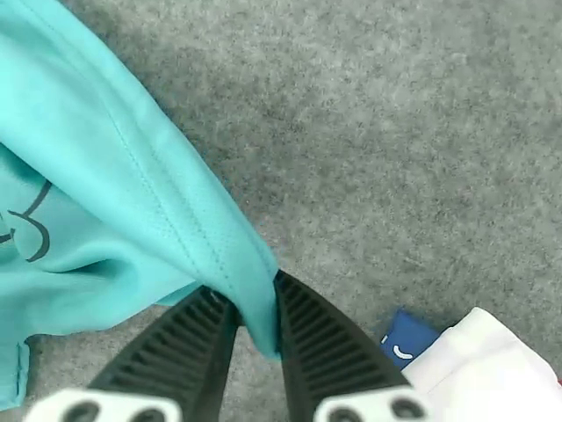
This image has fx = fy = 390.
<question>I'd like the distance from the camera to pixel column 202, row 58.</question>
<answer>199 mm</answer>
<question>Estimate how far from the lens pixel column 364, row 46 is.</question>
<answer>208 mm</answer>
<question>Distance of pixel column 335, row 289 from the lens?</question>
<answer>229 mm</answer>
<question>Report the depth value at pixel column 297, row 55.</question>
<answer>205 mm</answer>
<question>What distance separates pixel column 101, row 178 from the camera?</question>
<answer>127 mm</answer>
<question>camera to pixel column 349, row 378 distance pls</question>
<answer>85 mm</answer>
<question>Need depth of pixel column 354, row 403 from the camera.</question>
<answer>74 mm</answer>
